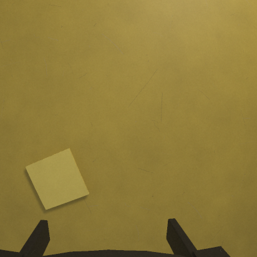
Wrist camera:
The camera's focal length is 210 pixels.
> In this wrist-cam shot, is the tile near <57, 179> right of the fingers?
No
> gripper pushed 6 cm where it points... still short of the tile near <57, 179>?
Yes
